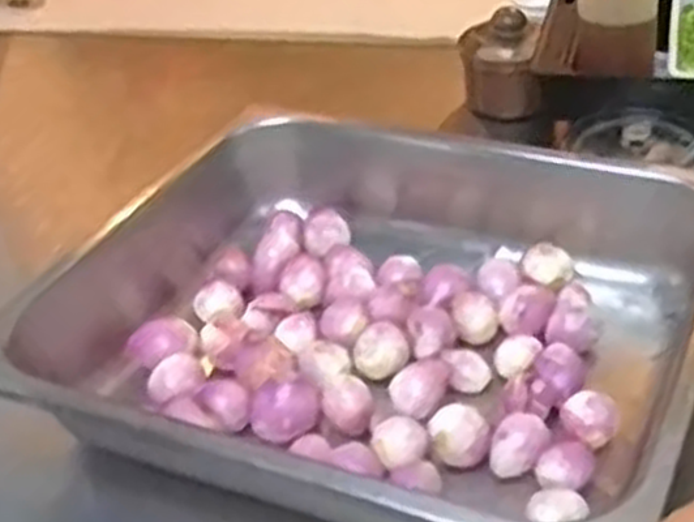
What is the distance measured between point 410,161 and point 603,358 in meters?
0.196

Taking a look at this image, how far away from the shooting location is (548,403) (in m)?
0.487

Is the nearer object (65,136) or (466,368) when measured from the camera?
(466,368)

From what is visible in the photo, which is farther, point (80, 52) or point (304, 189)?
point (80, 52)

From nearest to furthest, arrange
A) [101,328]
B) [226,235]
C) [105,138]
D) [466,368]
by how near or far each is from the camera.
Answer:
[466,368], [101,328], [226,235], [105,138]

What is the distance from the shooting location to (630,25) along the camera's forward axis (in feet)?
1.995

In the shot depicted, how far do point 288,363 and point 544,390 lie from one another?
126 millimetres

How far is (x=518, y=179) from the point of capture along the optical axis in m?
0.646

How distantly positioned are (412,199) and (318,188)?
2.41 inches

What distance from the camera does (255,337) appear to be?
529 mm

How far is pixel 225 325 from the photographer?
1.826 ft

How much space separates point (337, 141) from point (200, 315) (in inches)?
5.93

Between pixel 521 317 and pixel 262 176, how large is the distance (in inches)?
8.27

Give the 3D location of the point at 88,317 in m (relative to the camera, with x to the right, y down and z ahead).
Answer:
(-0.137, 0.030, 0.572)

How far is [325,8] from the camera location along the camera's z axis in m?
1.088

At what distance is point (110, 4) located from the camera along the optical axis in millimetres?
1081

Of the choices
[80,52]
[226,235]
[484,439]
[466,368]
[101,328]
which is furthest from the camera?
[80,52]

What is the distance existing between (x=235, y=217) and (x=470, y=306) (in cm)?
17.8

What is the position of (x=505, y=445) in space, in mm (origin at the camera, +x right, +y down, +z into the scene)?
(71, 82, 467)

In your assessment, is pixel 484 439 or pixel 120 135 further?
pixel 120 135

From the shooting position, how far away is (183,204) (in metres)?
0.617

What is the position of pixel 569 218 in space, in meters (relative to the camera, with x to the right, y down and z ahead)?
(0.131, -0.025, 0.606)

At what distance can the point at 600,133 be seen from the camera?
24.15 inches
